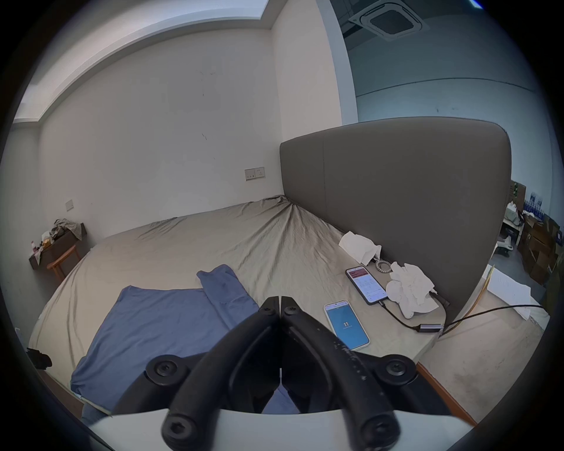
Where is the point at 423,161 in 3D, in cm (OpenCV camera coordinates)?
(37.5, -17.1, 31.7)

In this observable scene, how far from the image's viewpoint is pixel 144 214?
119.0cm

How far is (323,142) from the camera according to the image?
0.730 meters

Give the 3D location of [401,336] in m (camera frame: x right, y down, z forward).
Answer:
(0.291, 0.269, 0.277)

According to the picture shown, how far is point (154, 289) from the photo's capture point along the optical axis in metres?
0.499

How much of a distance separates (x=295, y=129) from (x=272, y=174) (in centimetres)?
48.1

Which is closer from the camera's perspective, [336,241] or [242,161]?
[336,241]

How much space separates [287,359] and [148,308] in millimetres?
605

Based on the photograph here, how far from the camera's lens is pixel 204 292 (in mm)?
494

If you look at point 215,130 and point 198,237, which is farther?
point 215,130

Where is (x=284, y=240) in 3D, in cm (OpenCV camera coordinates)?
(1.1, 6.7, 78.6)

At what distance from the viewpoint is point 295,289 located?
49.1 cm

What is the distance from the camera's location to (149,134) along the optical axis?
97.5 cm

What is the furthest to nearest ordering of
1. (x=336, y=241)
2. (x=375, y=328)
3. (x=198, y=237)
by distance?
(x=198, y=237) → (x=336, y=241) → (x=375, y=328)

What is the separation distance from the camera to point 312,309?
0.412 meters

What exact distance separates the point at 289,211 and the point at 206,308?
85.2 centimetres

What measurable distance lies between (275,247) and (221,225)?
501 mm

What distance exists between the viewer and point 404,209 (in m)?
0.417

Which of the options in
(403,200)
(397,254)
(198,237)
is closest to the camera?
(403,200)

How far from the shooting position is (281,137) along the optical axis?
1.371 m

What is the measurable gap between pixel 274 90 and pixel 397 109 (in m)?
4.686

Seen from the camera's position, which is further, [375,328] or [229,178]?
[229,178]

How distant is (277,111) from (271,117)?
3.33 inches
